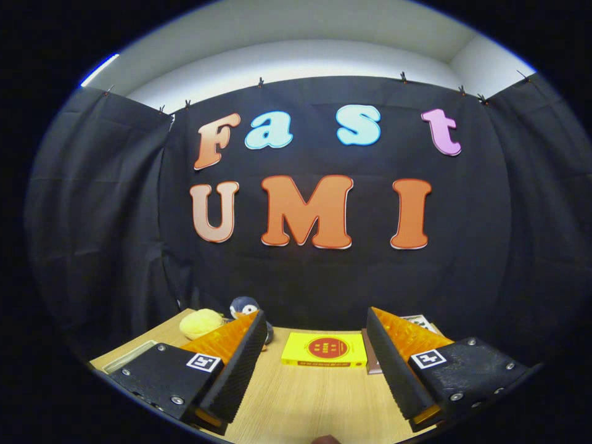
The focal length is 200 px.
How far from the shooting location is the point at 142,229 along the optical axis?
3.089 feet

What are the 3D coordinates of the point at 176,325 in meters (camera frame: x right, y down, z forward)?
(-0.513, 0.478, 0.628)

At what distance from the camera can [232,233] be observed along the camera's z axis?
35.04 inches

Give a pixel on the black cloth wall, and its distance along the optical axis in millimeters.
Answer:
(320,283), 765 millimeters

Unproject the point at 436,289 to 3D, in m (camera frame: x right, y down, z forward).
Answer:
(0.561, 0.310, 0.628)

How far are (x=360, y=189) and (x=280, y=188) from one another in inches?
12.46

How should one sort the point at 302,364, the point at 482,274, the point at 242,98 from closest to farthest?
the point at 302,364 → the point at 482,274 → the point at 242,98

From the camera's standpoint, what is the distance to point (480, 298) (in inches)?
21.80

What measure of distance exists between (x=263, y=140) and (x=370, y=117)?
0.49 m

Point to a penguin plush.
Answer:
(245, 306)

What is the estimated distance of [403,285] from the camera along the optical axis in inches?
26.36

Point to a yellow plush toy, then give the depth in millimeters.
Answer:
(201, 323), 544 millimeters

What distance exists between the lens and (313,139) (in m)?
0.78

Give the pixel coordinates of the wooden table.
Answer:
[308, 401]

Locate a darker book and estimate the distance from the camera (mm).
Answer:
(371, 361), 403 mm

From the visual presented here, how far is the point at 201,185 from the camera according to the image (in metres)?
0.96

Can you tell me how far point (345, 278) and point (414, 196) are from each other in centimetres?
45.2

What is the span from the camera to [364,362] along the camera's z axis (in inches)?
16.09

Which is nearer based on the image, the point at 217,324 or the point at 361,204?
the point at 217,324

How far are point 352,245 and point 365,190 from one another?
0.808 ft

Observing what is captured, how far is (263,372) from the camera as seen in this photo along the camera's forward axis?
16.32 inches

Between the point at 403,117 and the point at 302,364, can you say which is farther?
the point at 403,117

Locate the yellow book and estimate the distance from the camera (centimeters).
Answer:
(324, 350), 48.5 centimeters
